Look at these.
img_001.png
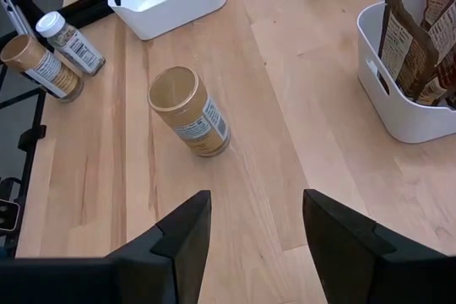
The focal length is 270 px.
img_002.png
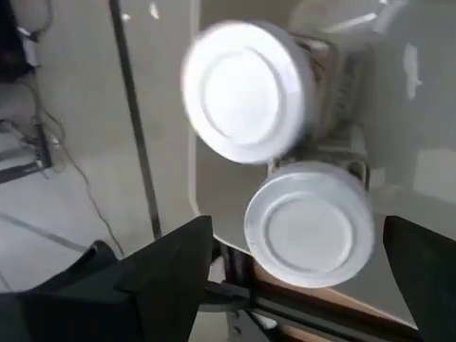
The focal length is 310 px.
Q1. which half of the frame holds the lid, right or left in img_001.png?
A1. Left

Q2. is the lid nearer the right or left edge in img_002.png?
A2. Right

